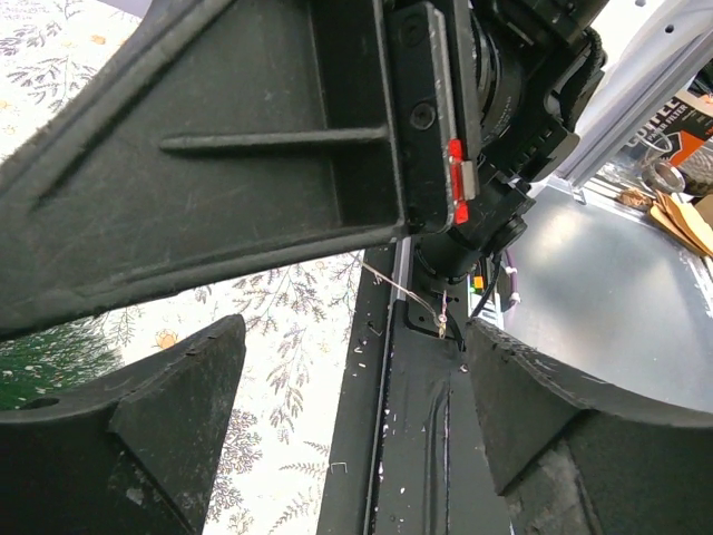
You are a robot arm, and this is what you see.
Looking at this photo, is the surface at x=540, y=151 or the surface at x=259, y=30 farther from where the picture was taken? the surface at x=540, y=151
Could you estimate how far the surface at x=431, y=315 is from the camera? approx. 45.6 cm
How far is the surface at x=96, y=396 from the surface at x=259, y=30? approx. 7.6 cm
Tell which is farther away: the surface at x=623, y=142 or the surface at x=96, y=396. the surface at x=623, y=142
